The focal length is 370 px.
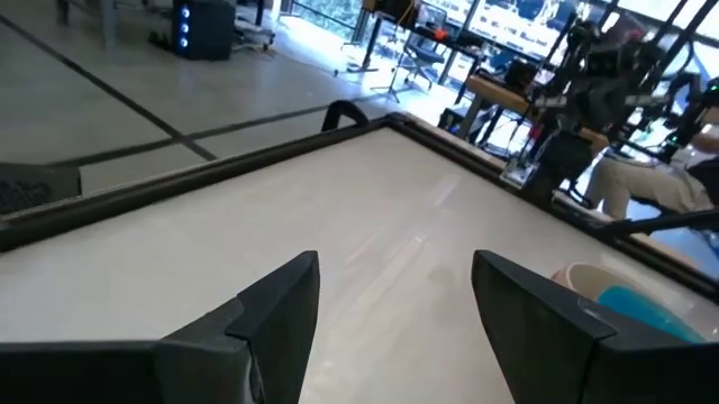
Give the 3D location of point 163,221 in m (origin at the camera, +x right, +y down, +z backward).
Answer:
(-0.208, 0.017, -0.378)

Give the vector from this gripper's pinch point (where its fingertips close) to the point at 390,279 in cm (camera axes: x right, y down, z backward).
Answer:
(2.2, 6.9, -31.8)

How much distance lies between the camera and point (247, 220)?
1.410 feet

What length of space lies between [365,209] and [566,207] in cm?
49.9

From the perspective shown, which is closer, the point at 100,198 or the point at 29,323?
the point at 29,323

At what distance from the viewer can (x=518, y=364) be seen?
0.081 metres

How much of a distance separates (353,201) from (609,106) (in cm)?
45.3

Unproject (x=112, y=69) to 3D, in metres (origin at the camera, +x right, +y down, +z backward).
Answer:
(-1.791, -0.976, -2.578)

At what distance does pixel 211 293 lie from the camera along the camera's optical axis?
12.65 inches

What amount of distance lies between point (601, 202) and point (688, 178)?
1.450 ft

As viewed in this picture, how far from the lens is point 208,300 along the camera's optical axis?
0.313 meters

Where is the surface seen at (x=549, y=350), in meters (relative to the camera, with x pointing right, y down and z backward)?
(0.036, 0.028, -0.069)

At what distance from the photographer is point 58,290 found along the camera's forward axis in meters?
0.270

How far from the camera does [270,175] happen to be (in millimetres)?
534

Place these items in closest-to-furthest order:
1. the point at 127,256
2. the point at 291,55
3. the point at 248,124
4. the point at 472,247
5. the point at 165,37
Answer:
the point at 127,256 → the point at 472,247 → the point at 248,124 → the point at 165,37 → the point at 291,55

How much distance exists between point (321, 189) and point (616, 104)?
502 mm

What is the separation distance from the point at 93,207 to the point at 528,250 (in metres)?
0.602

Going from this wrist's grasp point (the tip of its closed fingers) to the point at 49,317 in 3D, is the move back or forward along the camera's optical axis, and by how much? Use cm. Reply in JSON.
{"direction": "forward", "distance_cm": 14.1}

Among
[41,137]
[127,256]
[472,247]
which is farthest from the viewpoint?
[41,137]

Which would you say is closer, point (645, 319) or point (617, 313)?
point (617, 313)

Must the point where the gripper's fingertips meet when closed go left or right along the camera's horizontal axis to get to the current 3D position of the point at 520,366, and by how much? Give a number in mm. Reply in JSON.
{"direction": "right", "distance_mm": 25}

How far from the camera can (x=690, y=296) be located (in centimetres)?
66.9

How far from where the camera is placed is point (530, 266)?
0.568 m

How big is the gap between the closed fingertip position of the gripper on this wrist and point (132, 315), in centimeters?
25.7

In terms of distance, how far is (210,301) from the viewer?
12.31 inches

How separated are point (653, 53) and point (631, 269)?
0.383m

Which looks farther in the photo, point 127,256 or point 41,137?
point 41,137
